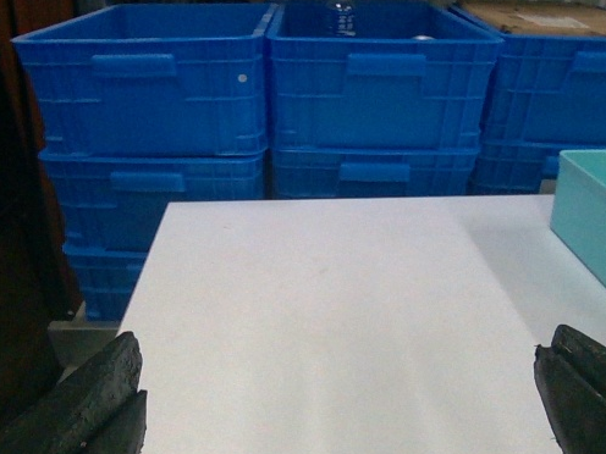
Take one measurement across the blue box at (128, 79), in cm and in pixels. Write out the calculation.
Physical size ≈ 29.9 cm
Edge pixels: (32, 79), (264, 79)
Size in pixels = 264 − 32 = 232 px
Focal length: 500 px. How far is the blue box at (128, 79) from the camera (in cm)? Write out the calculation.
Depth = focal length × physical size / size in pixels = 500 × 29.9 / 232 = 64.4 cm
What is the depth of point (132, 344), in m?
0.10
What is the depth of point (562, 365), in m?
0.09
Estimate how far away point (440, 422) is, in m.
0.38
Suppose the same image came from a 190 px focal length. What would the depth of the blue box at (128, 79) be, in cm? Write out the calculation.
Depth = focal length × physical size / size in pixels = 190 × 29.9 / 232 = 24.5 cm
